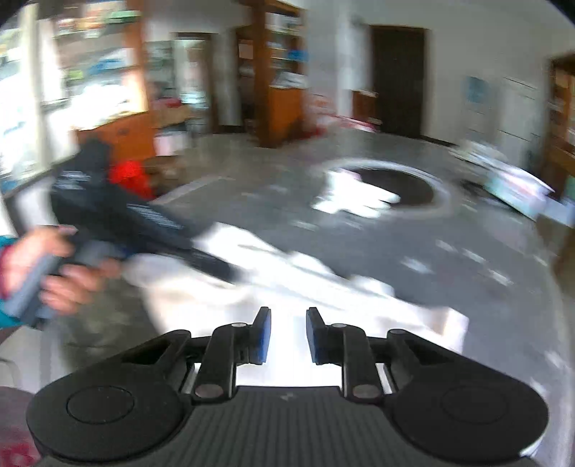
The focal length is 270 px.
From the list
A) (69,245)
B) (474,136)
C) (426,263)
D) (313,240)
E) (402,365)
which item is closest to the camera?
(402,365)

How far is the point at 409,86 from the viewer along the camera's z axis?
337.8cm

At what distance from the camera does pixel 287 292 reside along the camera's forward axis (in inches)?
10.04

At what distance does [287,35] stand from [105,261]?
157.61 inches

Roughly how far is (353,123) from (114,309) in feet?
10.625

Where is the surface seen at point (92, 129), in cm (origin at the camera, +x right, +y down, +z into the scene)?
(-141.5, -86.3, 141.6)

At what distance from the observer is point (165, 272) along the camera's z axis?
0.260 m

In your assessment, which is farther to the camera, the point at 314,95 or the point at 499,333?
the point at 314,95

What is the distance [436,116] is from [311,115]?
2.012m

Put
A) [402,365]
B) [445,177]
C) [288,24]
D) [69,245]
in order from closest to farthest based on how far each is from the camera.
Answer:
1. [402,365]
2. [69,245]
3. [445,177]
4. [288,24]

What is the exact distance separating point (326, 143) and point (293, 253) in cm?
60.1

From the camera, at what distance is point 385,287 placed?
0.872ft

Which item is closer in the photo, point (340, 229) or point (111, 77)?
point (340, 229)

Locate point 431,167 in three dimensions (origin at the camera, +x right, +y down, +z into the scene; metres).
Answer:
(0.389, -0.219, 0.621)

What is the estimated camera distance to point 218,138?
4257mm

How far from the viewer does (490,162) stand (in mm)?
668

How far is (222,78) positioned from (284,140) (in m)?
1.993

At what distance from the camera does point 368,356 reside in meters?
0.071

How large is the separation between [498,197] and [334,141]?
554mm

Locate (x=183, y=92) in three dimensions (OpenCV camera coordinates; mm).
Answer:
(-1923, -2893, 4059)

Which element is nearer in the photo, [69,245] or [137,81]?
[69,245]

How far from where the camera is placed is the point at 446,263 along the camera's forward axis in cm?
29.2

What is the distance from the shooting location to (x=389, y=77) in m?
3.464
